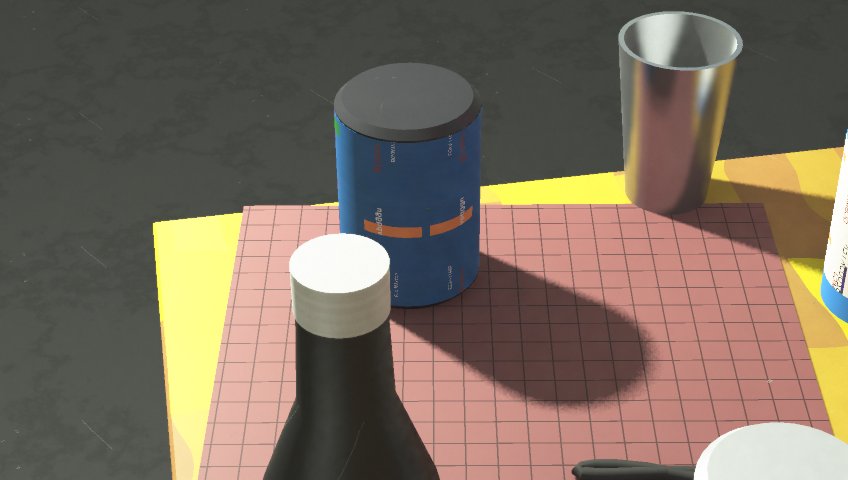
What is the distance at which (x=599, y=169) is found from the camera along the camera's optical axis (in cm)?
226.4

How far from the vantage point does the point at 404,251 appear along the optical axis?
2.633 ft

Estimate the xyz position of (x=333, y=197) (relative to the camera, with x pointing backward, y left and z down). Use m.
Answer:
(-2.212, 0.126, -0.059)

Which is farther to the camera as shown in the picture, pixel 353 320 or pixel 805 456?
pixel 805 456

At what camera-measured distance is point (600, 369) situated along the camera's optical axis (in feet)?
2.587

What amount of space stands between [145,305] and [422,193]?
4.224 ft

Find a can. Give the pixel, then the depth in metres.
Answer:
(412, 176), 0.776 metres

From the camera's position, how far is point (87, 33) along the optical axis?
2.610 m

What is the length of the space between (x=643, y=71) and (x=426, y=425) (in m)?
0.229

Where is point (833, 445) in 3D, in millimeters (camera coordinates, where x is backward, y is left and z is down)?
(-566, -146, 73)

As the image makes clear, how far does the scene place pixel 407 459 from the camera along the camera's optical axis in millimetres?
507

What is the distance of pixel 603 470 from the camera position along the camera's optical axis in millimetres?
721

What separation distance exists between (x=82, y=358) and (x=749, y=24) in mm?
1275

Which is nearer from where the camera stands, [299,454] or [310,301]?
[310,301]

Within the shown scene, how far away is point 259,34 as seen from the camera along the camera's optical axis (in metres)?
2.602

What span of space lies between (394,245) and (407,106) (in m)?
0.071

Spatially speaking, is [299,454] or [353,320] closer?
[353,320]

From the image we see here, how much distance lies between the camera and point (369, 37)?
2.590m
